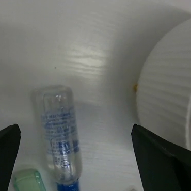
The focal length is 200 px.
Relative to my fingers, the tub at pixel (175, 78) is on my right.
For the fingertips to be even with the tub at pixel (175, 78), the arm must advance 0.014 meters.
